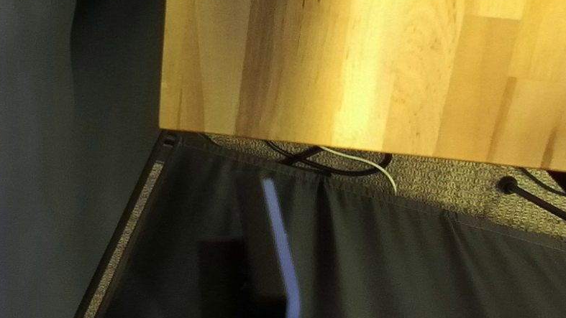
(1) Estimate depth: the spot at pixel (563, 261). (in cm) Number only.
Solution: 119.7
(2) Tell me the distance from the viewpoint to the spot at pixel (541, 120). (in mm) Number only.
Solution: 532
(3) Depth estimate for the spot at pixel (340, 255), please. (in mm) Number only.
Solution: 1054
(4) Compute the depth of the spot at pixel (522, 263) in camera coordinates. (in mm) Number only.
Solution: 1160
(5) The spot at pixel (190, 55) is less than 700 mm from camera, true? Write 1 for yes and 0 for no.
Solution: 1
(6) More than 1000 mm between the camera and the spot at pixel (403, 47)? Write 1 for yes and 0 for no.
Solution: 0
